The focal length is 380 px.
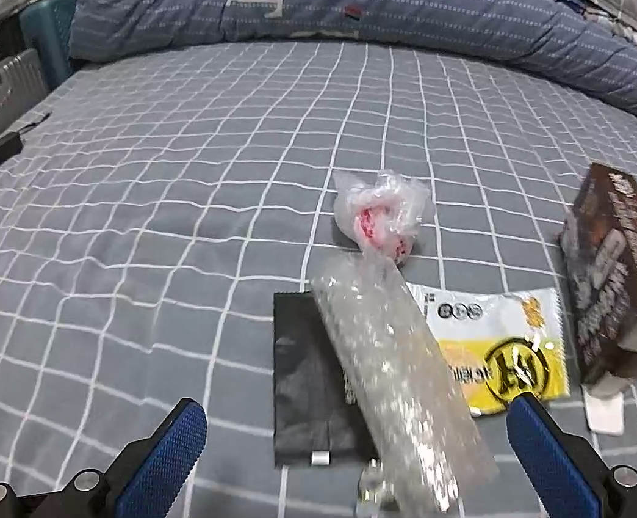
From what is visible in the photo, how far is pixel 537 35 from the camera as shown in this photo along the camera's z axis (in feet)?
1.91

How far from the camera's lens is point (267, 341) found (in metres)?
0.23

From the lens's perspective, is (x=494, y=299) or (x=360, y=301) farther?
(x=494, y=299)

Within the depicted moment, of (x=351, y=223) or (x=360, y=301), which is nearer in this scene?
(x=360, y=301)

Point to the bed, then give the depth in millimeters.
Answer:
[145, 191], 342 millimeters

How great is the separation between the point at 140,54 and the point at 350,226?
815 millimetres

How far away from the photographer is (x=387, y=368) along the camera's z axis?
165 mm

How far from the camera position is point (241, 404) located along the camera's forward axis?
19.7 cm

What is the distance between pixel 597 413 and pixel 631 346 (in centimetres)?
6.3

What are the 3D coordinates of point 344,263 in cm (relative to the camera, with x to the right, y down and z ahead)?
(1.4, 0.2, 20.7)

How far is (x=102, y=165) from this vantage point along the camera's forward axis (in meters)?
0.39

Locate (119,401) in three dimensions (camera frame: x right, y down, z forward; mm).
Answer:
(-125, 83, 196)

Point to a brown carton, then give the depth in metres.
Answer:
(620,272), 0.168 metres

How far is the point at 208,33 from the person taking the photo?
716 mm

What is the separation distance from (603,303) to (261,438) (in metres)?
0.22

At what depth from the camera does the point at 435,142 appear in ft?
1.35

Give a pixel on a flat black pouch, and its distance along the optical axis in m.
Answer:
[305,382], 0.206 m

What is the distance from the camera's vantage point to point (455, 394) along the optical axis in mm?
154

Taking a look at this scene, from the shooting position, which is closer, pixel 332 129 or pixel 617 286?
pixel 617 286

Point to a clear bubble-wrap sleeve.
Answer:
(401, 382)

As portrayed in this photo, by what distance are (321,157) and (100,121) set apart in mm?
378
